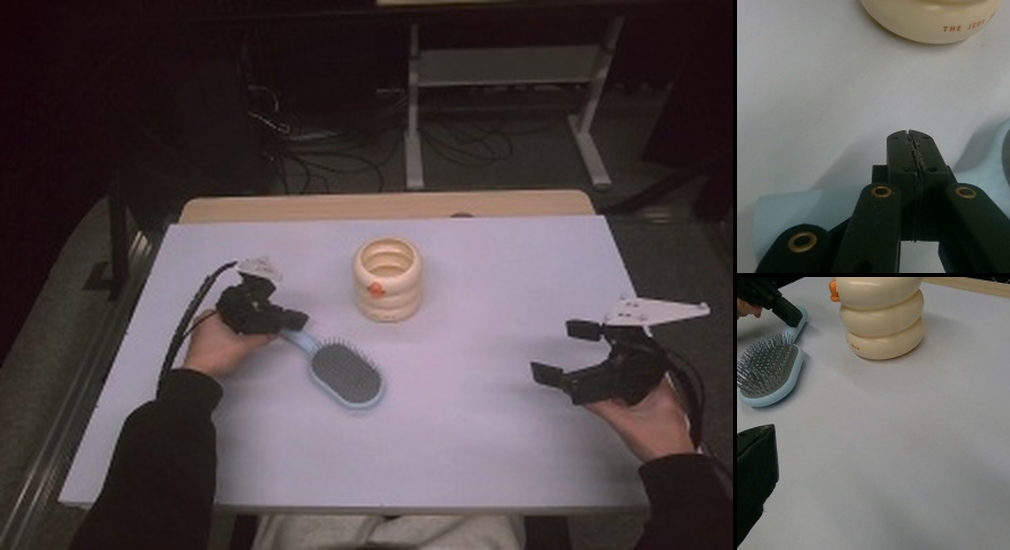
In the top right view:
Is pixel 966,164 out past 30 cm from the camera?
no
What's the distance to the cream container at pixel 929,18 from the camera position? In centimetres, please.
14.7 cm
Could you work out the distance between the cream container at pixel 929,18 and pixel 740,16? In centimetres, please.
12.3 cm
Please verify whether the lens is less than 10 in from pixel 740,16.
yes
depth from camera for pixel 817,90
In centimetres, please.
14.8 cm
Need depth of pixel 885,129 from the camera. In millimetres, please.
142 mm
